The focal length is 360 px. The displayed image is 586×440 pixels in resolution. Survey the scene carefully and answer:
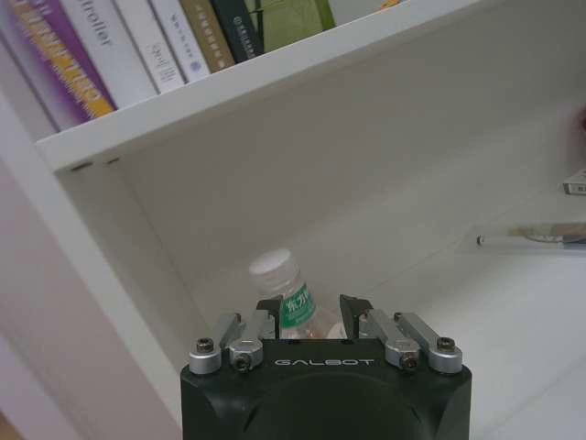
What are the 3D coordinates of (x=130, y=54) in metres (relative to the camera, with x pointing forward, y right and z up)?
(0.258, -0.118, 0.123)

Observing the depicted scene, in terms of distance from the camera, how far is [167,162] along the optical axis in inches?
16.41

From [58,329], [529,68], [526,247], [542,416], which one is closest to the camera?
[542,416]

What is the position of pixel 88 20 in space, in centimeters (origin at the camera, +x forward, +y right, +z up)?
(24.9, -14.3, 14.2)

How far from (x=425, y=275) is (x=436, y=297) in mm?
54

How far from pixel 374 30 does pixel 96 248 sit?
8.61 inches

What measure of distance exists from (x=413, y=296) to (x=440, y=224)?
131mm

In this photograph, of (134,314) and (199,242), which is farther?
(199,242)

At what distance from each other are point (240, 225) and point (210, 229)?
0.04 metres

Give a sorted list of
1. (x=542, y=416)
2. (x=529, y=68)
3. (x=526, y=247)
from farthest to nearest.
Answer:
(x=529, y=68), (x=526, y=247), (x=542, y=416)

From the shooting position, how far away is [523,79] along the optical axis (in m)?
0.54

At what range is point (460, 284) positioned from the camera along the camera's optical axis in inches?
18.45

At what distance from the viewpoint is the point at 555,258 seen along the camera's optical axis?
453 mm

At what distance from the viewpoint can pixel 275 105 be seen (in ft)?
1.45

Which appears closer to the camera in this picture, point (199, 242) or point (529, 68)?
point (199, 242)

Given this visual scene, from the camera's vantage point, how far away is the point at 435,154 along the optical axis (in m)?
0.52

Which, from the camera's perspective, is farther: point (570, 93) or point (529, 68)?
point (570, 93)

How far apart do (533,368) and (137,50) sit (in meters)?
0.42

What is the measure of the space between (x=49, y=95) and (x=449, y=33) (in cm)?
48.3

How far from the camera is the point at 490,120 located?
0.54m

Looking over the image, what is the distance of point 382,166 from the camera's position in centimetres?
49.9

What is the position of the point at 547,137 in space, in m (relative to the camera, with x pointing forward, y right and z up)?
(0.575, 0.407, 0.142)

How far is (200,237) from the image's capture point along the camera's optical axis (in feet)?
1.47
